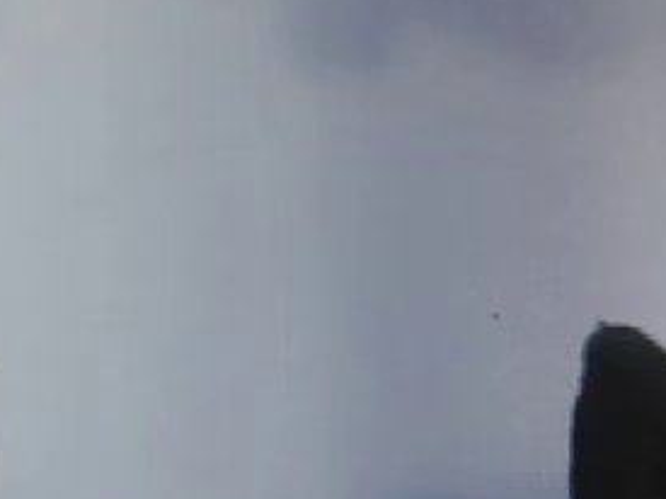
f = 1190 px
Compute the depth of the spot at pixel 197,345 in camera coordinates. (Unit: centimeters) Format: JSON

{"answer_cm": 27.5}

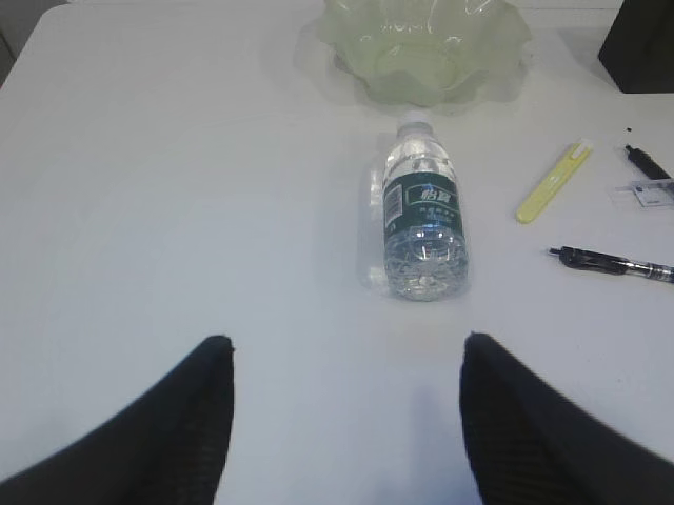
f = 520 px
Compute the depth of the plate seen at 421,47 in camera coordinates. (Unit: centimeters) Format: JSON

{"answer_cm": 60.8}

